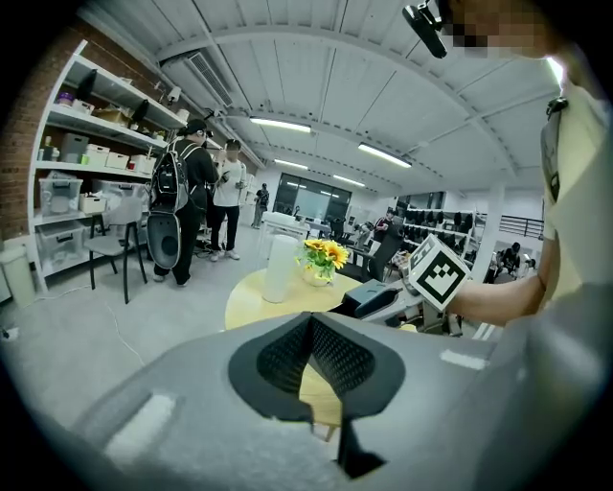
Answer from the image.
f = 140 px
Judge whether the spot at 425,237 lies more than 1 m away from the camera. Yes
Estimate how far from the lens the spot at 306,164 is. 4.68 m
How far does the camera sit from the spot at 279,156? 4.61 m
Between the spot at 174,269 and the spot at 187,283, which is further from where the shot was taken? The spot at 187,283
